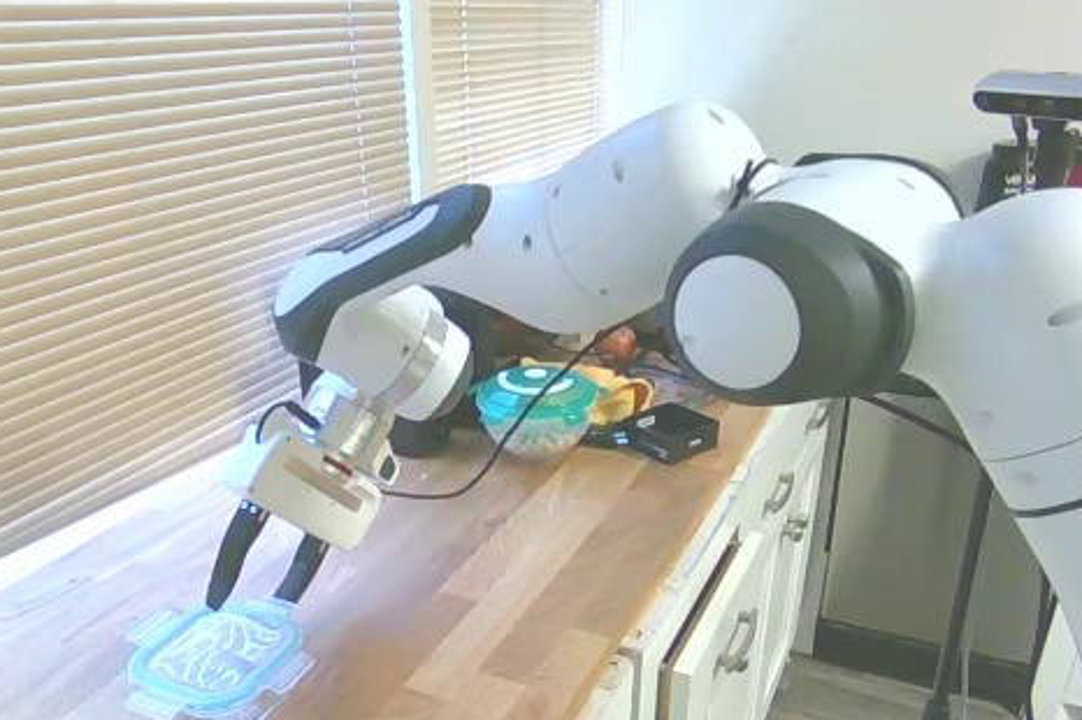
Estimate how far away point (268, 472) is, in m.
0.799
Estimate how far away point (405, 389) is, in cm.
77.6
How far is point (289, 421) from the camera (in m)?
0.819
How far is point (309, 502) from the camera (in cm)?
85.9
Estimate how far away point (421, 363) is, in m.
0.767
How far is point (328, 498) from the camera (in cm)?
88.0
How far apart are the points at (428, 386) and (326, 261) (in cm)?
13.3
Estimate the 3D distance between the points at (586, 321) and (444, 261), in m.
0.106
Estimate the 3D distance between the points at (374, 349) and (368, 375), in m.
0.025
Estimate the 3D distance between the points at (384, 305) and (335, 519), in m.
0.241
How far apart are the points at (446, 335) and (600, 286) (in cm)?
21.8
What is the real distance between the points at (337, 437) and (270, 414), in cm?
7.2
